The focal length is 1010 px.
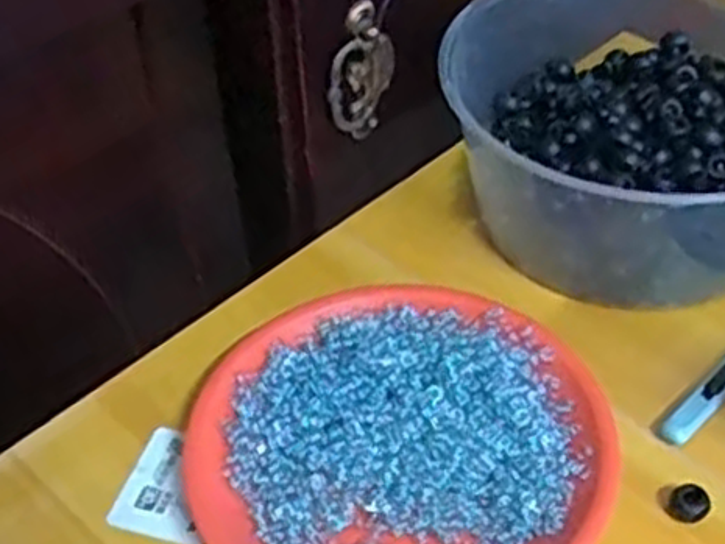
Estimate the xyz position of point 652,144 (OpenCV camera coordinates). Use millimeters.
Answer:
(162, -71, 570)

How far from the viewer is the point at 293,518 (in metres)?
0.454

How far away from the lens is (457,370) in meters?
0.491

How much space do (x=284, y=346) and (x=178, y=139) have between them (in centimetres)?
25.4

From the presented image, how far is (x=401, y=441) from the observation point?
0.470 m

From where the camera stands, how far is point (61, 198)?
66.7 centimetres

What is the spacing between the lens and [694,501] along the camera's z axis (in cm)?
45.4

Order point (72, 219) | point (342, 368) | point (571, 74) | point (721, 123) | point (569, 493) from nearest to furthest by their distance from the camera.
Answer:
point (569, 493) → point (342, 368) → point (721, 123) → point (571, 74) → point (72, 219)

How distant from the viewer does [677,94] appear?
1.924 feet

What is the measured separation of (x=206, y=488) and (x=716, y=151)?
32.9cm

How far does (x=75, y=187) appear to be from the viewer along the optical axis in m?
0.666

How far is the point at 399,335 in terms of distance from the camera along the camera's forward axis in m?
0.510

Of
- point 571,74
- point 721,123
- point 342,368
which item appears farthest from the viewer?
point 571,74

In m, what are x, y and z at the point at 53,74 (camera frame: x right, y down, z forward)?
(-0.156, -0.100, 0.523)

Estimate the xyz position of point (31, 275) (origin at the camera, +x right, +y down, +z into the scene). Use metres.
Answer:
(-0.182, 0.002, 0.561)

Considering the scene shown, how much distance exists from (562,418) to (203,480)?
17.1 centimetres

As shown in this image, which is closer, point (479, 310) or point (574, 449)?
point (574, 449)

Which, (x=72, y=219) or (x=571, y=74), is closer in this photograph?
(x=571, y=74)

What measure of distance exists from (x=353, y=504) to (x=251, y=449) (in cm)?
5.6

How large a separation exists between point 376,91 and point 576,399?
0.244 meters

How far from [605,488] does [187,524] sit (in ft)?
0.632

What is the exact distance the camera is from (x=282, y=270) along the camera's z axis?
1.932ft

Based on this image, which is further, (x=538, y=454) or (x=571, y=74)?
(x=571, y=74)
